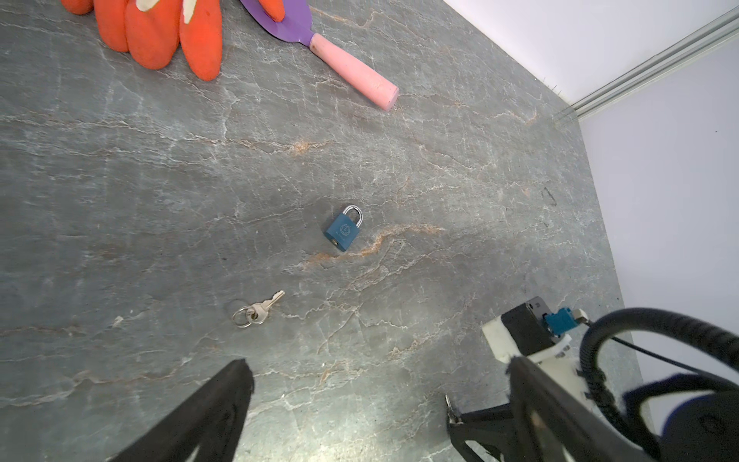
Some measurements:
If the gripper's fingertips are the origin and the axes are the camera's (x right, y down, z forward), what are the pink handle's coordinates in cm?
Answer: (0.2, -18.7, 17.6)
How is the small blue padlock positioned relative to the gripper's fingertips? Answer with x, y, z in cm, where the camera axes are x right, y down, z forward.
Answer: (-2.8, -4.7, 14.0)
